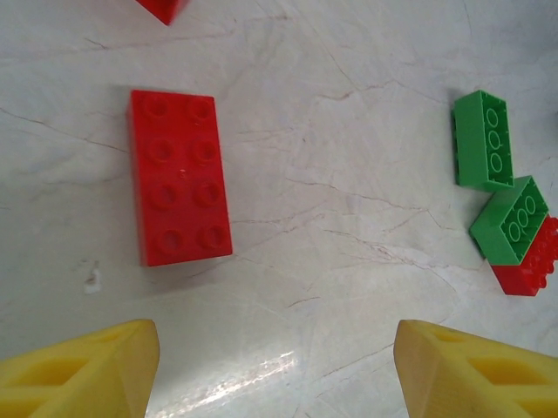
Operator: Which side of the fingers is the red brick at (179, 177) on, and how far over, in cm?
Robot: 3.5cm left
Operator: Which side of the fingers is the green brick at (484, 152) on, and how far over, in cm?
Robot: 13.5cm right
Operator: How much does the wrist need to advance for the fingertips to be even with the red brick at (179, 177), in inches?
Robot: Approx. 1.9in
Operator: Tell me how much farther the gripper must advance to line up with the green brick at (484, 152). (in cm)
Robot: Approx. 14.5cm
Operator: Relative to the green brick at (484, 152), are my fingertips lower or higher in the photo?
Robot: Lower
